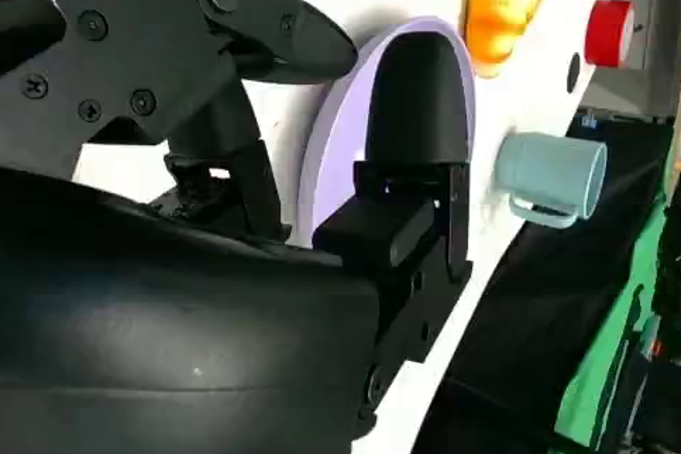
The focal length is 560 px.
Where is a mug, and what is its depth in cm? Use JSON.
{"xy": [557, 176], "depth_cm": 54.7}
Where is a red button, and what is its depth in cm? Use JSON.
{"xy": [612, 34], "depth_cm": 76.1}
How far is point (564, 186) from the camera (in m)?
0.543
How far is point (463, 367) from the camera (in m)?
0.947
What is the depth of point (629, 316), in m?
1.122
